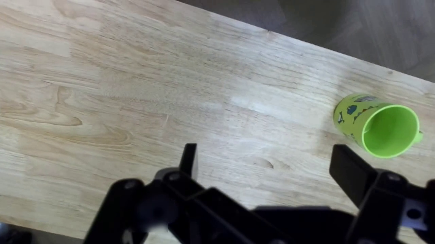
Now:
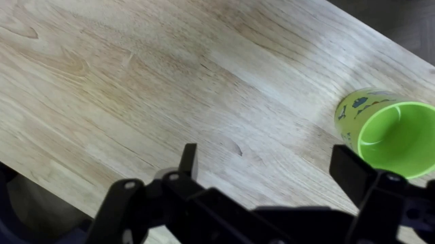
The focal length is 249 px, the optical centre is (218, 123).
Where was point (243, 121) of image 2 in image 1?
[268, 142]
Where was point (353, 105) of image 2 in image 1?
[348, 112]
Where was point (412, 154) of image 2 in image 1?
[395, 135]
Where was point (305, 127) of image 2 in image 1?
[314, 133]
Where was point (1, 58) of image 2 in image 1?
[51, 148]
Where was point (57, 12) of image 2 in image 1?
[96, 99]
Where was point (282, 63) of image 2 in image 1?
[287, 93]
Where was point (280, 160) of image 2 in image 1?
[302, 162]
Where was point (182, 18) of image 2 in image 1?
[203, 79]
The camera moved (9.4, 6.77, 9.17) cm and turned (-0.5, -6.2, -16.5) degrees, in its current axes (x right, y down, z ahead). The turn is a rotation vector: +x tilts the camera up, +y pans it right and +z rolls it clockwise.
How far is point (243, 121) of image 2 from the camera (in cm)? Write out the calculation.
Match in image 1: (268, 142)
Lens distortion: small
Corrected for the turn = (268, 142) rotated by (0.5, 6.2, 16.5) degrees = (289, 158)
Disparity in x = 289 − 243 = 46 px
Pixels from centre = 289 − 218 = 71 px
Depth = (focal length × move right − pixels from centre × move ahead) / disparity = (249 × 9.4 − 71 × 9.17) / 46 = (2340.6 − 651.07) / 46 = 1689.53 / 46 = 36.7 cm
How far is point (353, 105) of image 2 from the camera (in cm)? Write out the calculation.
Match in image 1: (348, 112)
Lens distortion: small
Corrected for the turn = (348, 112) rotated by (0.5, 6.2, 16.5) degrees = (382, 153)
Disparity in y = 153 − 105 = 48 px
Pixels from centre = 153 − 123 = 30 px
Depth = (focal length × move down − pixels from centre × move ahead) / disparity = (249 × 6.77 − 30 × 9.17) / 48 = (1685.73 − 275.1) / 48 = 1410.63 / 48 = 29.4 cm
